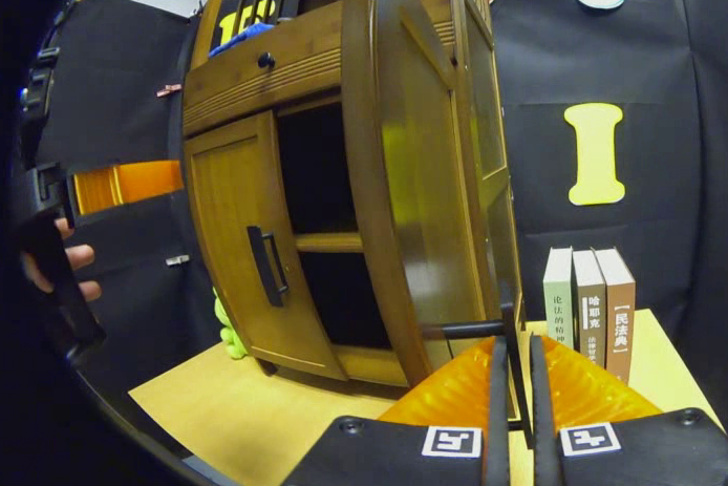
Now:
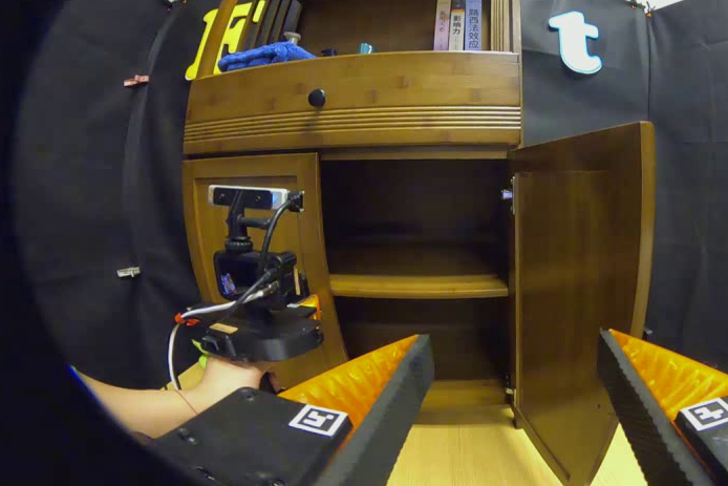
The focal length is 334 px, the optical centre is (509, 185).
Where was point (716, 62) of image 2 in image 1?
out of view
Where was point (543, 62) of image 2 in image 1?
[559, 3]
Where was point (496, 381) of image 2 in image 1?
hidden
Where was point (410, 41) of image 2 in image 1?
hidden
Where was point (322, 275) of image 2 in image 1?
[286, 231]
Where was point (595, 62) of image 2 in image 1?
out of view
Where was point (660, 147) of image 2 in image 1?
[709, 83]
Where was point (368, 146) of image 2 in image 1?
[311, 95]
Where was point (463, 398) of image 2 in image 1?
hidden
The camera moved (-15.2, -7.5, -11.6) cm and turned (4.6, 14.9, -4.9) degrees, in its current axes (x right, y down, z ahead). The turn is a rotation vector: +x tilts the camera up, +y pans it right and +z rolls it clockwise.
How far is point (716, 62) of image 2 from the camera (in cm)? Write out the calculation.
Same point in image 1: out of view, so can't triangulate
Depth ≈ 89.6 cm
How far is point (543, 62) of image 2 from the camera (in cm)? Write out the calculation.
Same point in image 1: (559, 3)
Lens distortion: too large to triangulate
Depth ≈ 102.3 cm
